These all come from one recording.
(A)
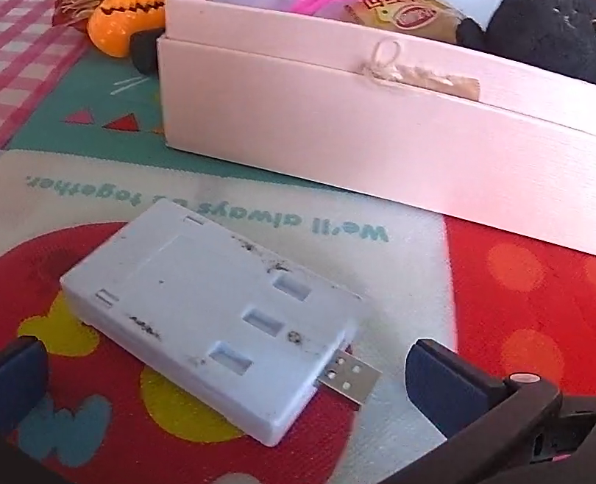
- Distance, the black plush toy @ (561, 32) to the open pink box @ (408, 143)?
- 71 millimeters
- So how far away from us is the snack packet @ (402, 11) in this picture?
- 268 millimeters
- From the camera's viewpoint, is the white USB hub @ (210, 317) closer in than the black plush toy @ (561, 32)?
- yes
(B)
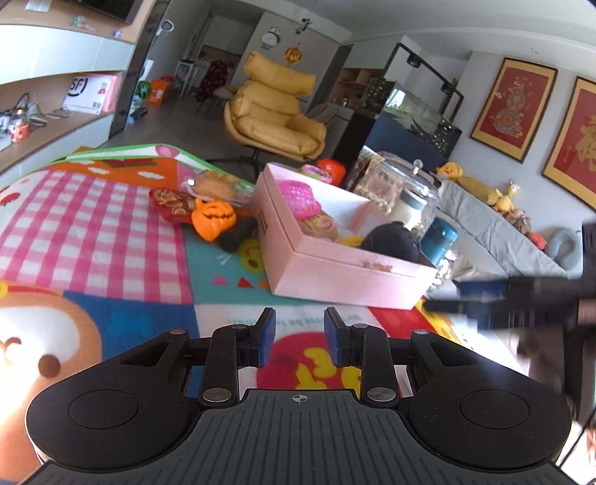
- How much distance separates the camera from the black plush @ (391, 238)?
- 311 millimeters
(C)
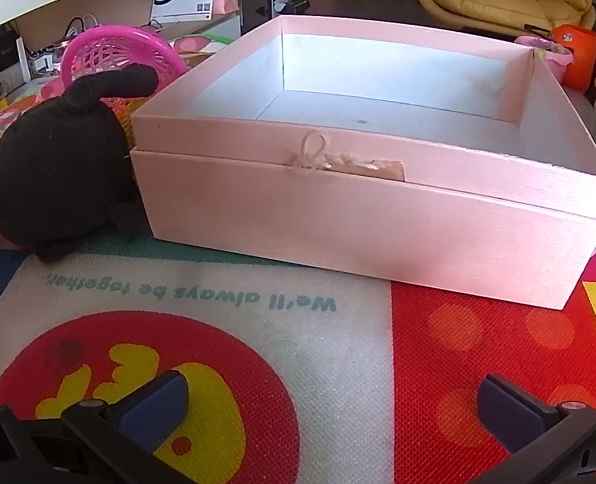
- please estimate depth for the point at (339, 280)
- 189 millimeters
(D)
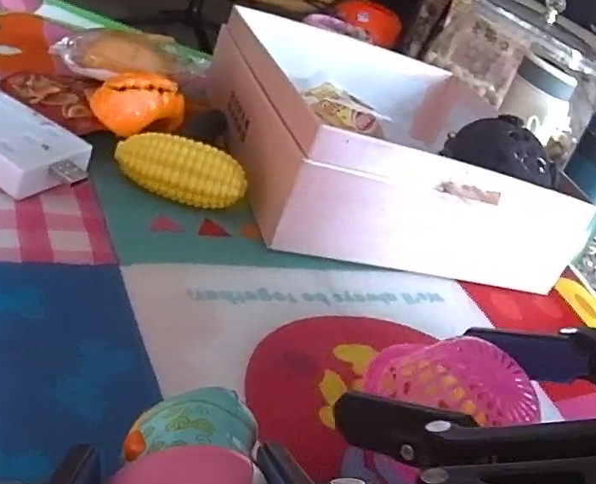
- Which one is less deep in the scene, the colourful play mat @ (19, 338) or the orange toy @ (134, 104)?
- the colourful play mat
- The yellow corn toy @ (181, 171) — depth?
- 296 millimeters
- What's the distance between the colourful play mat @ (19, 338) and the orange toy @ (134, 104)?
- 153 millimeters
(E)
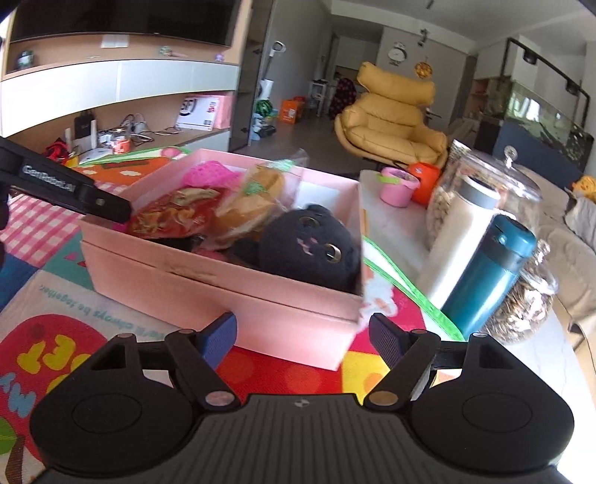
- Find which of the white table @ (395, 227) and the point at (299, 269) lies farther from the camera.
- the white table @ (395, 227)
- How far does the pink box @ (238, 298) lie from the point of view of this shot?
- 133 millimeters
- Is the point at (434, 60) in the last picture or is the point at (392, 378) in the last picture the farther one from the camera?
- the point at (434, 60) in the last picture
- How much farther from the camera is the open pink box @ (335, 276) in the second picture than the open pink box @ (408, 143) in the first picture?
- 74 millimeters
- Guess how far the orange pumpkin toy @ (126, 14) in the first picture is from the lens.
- 258 millimeters
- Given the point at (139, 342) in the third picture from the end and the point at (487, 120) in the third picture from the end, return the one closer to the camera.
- the point at (139, 342) in the third picture from the end
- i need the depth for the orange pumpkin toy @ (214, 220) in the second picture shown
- 269 millimeters
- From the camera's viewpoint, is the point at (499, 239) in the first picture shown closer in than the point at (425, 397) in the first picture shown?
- no
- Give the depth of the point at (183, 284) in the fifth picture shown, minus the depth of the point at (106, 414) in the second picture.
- 94 millimeters
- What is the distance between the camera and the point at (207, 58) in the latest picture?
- 1510 millimeters
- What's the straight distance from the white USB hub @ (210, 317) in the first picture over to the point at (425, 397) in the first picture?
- 54 millimeters
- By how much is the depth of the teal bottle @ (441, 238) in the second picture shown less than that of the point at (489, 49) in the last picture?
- 2178 millimeters
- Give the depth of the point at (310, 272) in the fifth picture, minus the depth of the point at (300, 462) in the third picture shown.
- 25 millimeters
